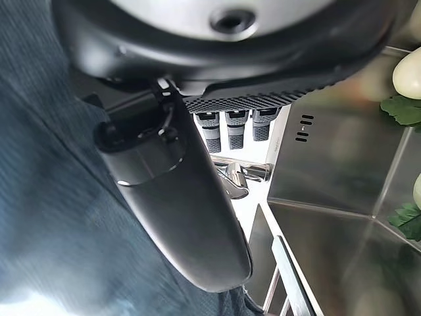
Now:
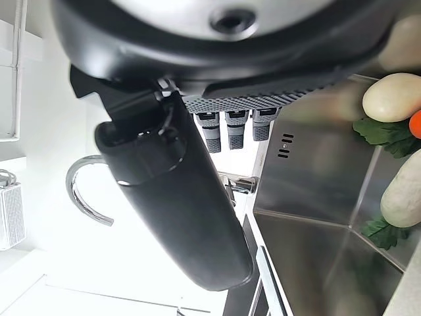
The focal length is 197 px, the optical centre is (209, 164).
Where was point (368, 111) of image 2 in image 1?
[399, 87]
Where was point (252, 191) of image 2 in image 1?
[267, 179]
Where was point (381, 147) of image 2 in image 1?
[412, 129]
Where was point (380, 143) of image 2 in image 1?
[412, 124]
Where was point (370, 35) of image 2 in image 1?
on the gripper
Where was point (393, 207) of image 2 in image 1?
out of view
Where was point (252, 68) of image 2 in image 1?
on the gripper
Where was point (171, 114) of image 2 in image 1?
on the gripper
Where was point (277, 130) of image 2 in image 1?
[295, 112]
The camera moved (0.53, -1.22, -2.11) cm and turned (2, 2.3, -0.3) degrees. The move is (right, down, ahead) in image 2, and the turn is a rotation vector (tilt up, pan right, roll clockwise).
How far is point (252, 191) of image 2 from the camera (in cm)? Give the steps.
Same point in image 1: (267, 179)
Lens distortion: small
Without the rotation = (267, 179) rotated by (-2, -2.3, 0.3) degrees = (259, 186)
Shift in x = 259 - 252 = 7 px, too small to triangulate
Estimated depth ≈ 40.4 cm
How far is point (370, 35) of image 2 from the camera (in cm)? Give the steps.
Same point in image 1: it moves with the camera, so can't triangulate
Estimated depth ≈ 4.8 cm
